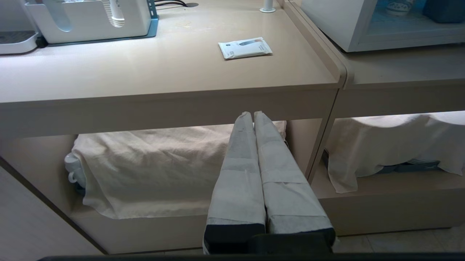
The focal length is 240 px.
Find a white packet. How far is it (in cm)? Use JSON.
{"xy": [251, 47], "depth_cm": 61.2}
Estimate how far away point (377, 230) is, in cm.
110.2
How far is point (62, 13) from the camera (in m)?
0.632
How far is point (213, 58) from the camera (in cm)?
58.8
